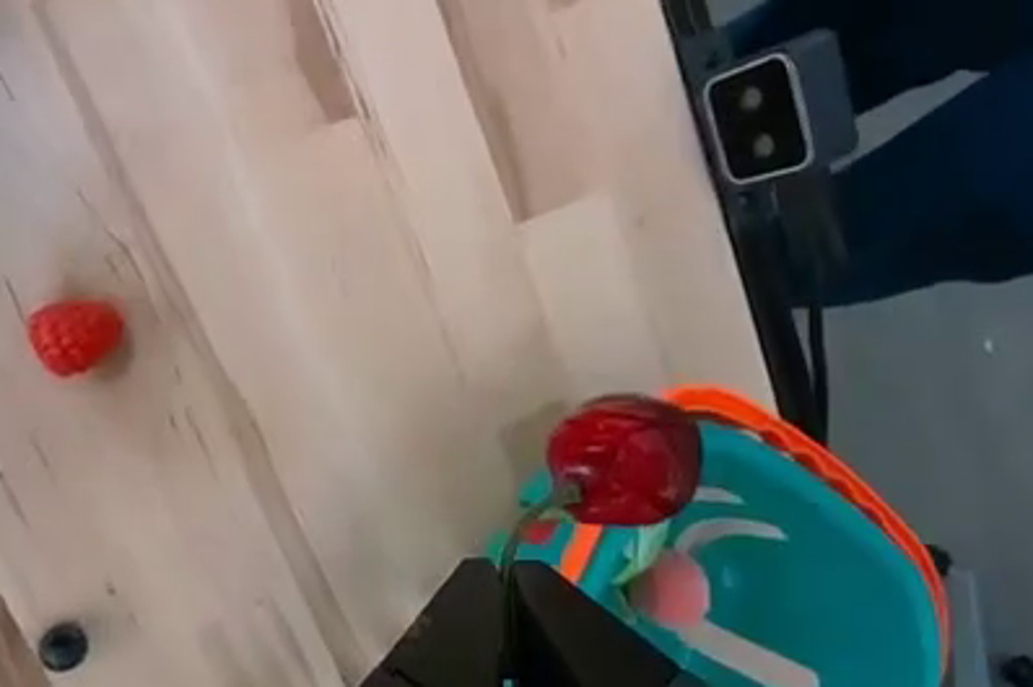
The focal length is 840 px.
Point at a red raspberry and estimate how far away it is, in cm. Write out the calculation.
Position in the image: (76, 330)
Edge pixels: (36, 348), (119, 320)
Size in pixels = √((119 - 36)² + (348 - 320)²) = 88 px
Real size ≈ 2.6 cm
Depth = focal length · real size / size in pixels = 840 · 2.6 / 88 = 24.8 cm
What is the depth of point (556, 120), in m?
0.326
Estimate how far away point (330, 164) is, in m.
0.296
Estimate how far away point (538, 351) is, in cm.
33.5
